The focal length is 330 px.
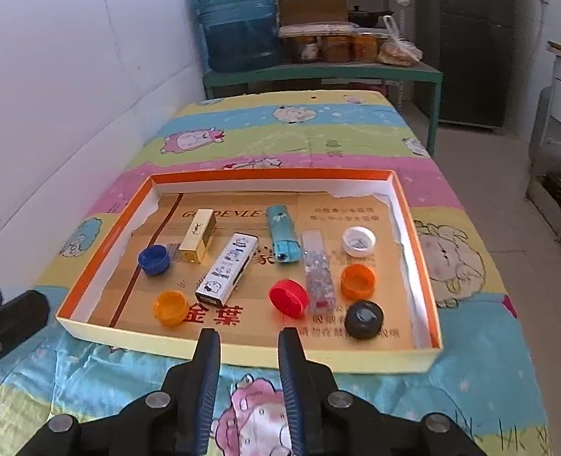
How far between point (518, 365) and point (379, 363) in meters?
0.13

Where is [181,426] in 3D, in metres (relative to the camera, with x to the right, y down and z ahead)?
(-0.024, 0.049, 0.067)

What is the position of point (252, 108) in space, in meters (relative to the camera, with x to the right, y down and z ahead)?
(-0.057, -0.261, 0.673)

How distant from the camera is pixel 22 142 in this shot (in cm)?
28.7

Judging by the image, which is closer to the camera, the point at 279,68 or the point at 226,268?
the point at 226,268

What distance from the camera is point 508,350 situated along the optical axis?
20.3 cm

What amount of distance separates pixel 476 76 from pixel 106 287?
2265mm

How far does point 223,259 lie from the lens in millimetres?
285

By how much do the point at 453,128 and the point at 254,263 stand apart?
2.12 meters

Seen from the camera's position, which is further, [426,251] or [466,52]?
[466,52]

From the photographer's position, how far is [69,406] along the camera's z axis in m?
0.19

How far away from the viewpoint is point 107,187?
473 mm

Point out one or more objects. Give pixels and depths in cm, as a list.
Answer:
- gold box (199, 236): 30.2 cm
- red cap (288, 298): 24.0 cm
- teal lighter (282, 234): 30.6 cm
- blue cap (153, 260): 29.7 cm
- orange cap (358, 282): 26.8 cm
- orange-rimmed shallow box (406, 223): 29.5 cm

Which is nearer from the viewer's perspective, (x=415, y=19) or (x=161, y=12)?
(x=161, y=12)

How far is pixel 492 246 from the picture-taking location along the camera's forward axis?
1.02 m

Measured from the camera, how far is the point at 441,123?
6.352 feet

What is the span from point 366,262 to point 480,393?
155 millimetres

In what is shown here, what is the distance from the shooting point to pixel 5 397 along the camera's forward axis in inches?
7.16
